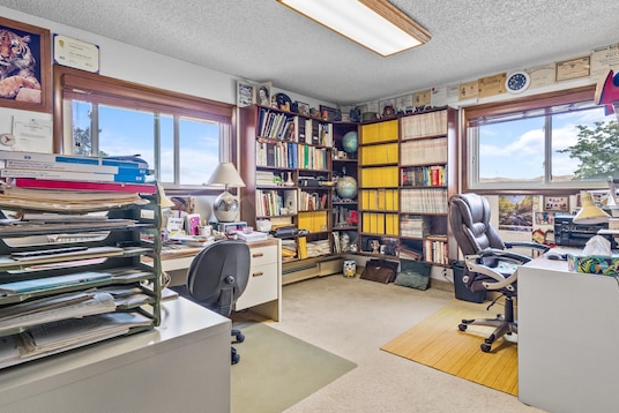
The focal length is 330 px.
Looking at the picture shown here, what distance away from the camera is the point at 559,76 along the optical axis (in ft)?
9.83

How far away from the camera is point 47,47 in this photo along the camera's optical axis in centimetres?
241

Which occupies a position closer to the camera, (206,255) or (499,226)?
(206,255)

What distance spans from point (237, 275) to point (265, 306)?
895 millimetres

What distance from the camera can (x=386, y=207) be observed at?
13.6ft

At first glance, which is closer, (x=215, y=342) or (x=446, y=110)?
(x=215, y=342)

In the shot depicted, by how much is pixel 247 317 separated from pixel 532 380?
2.12 meters

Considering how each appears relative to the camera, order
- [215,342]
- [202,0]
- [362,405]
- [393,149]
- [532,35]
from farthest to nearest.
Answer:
[393,149], [532,35], [202,0], [362,405], [215,342]

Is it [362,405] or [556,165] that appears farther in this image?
[556,165]

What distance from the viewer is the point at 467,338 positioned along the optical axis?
2.46m

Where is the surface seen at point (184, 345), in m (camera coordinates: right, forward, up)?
(-0.32, 0.86, -0.35)

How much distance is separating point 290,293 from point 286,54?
7.92 feet

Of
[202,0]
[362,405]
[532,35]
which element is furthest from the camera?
[532,35]

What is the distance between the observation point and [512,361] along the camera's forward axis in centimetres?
211

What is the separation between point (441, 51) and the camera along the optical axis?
285 cm

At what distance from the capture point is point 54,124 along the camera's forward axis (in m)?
2.47

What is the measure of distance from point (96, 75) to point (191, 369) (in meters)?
2.66

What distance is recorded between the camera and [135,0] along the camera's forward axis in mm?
2133

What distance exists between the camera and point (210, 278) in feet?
6.74

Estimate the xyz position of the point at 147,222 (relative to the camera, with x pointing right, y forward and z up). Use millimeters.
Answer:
(-456, 948, -43)

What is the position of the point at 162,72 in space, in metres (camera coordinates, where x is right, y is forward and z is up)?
(-1.32, 2.98, 1.21)

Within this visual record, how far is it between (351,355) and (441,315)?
3.75 feet

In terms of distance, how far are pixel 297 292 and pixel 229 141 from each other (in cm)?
181
